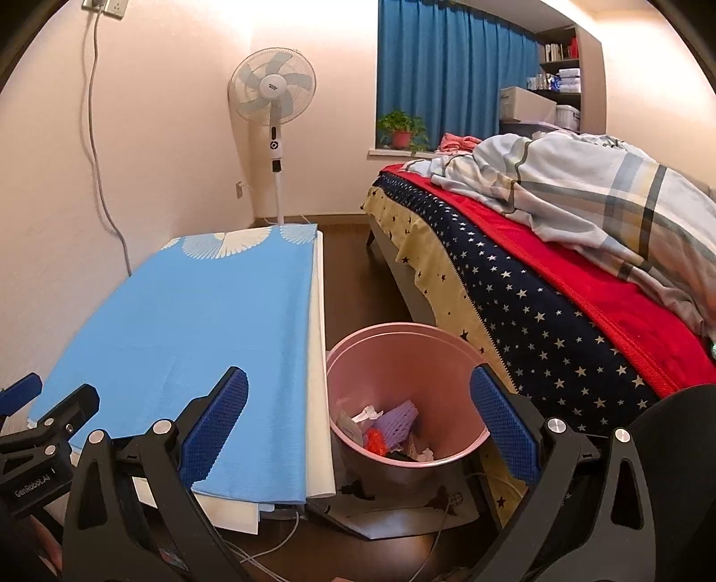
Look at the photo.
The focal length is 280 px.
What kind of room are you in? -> I am in a bedroom.
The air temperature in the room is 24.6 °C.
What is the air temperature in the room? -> 24.6 °C
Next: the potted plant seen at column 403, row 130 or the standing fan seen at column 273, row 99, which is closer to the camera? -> standing fan
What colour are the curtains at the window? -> The curtains are blue.
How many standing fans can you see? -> I can see one standing fan.
